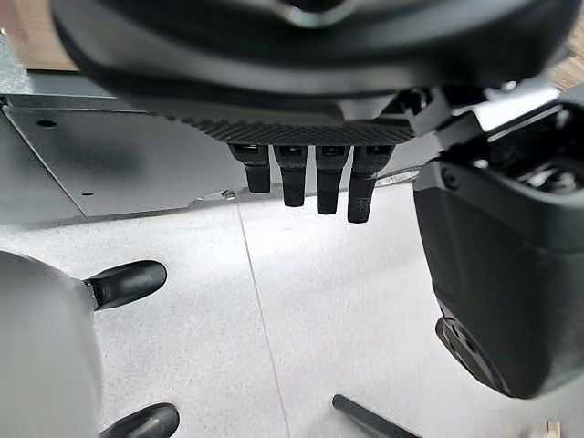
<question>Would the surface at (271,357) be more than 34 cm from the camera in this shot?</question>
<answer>Yes.</answer>
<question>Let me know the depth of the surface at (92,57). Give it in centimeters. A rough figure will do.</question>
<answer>5</answer>
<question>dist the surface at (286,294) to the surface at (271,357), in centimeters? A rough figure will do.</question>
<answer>14</answer>
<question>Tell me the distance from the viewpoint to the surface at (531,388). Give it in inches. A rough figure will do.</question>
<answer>3</answer>
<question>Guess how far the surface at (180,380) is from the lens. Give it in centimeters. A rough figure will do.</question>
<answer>53</answer>
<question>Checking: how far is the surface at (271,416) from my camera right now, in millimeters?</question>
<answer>595</answer>
